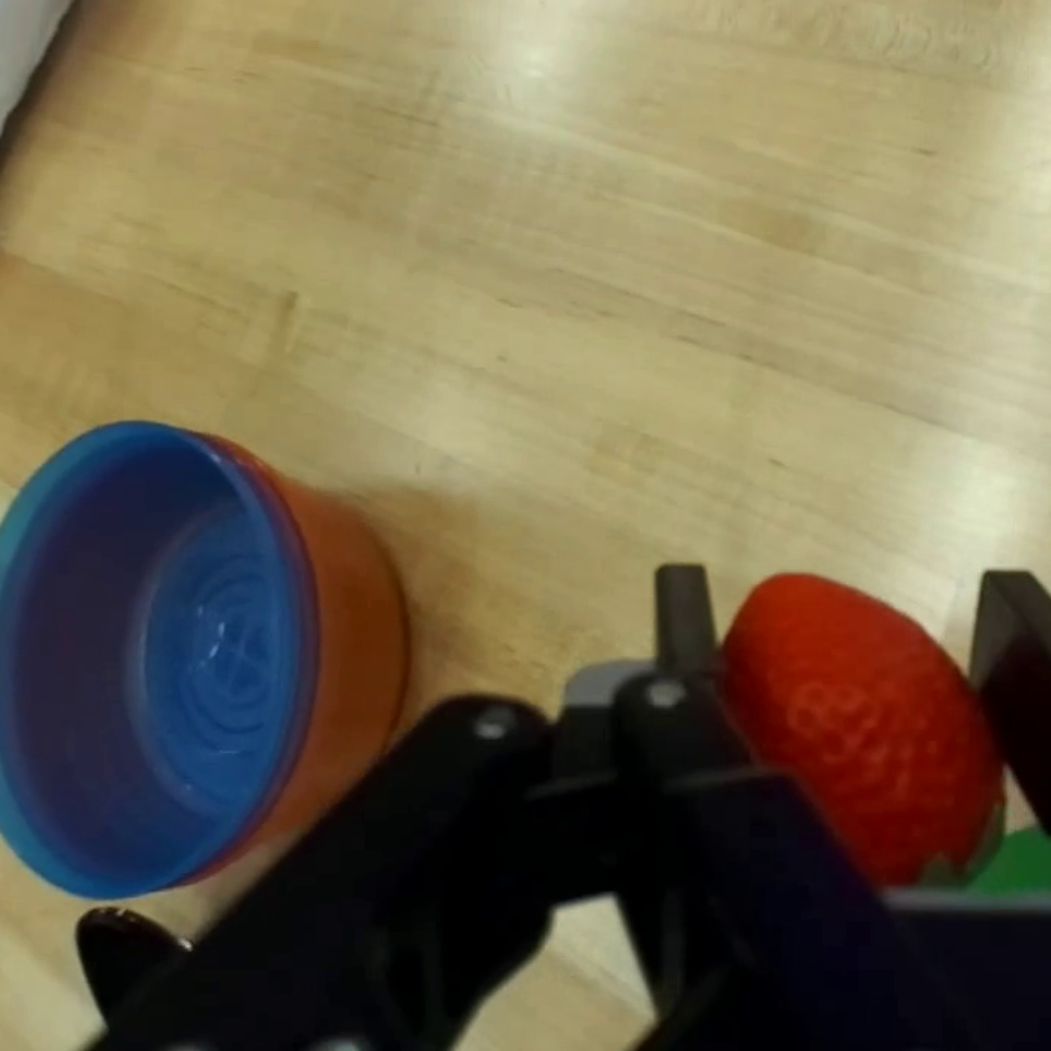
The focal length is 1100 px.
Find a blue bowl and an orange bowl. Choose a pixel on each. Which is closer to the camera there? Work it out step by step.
Blue bowl: at (143, 658), depth ≈ 33.1 cm
Orange bowl: at (353, 658), depth ≈ 27.8 cm
Compare the depths: 27.8 < 33.1
Closer: orange bowl
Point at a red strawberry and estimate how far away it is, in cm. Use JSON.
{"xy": [862, 718], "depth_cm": 14.5}
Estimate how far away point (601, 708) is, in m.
0.13
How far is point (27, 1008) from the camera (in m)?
0.37
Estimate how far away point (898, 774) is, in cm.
14.2
